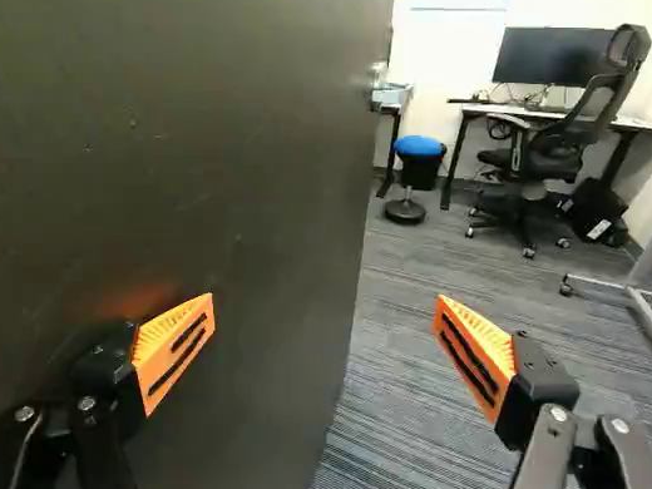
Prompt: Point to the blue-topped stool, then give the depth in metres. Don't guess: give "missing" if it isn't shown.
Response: (416, 148), 1.96 meters

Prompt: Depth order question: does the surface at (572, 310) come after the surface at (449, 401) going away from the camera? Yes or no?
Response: yes

